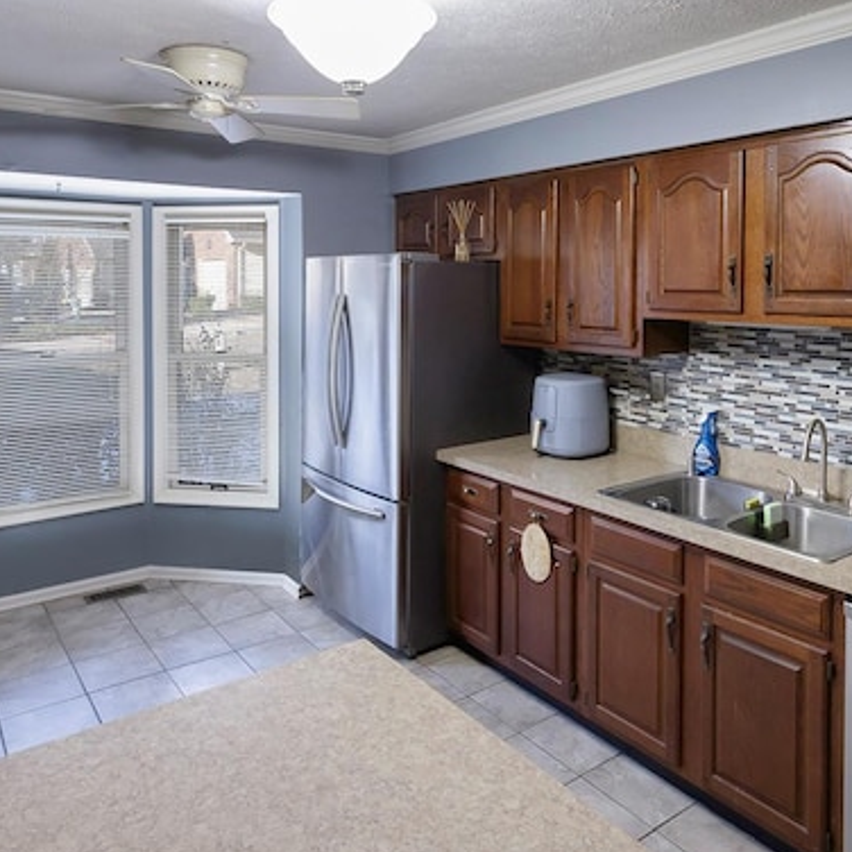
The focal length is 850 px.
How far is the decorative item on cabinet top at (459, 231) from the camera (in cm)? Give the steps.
Edge pixels: (460, 198), (460, 261)
Real span: about 28.4 cm
Apparent span = 261 - 198 = 63 px
Distance from the camera = focal length * real span / apparent span = 850 * 28.4 / 63 = 383.2 cm
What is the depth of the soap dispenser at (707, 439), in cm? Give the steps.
Edge pixels: (708, 411), (708, 476)
Real span: about 24.3 cm
Apparent span = 476 - 411 = 65 px
Distance from the camera = focal length * real span / apparent span = 850 * 24.3 / 65 = 317.8 cm
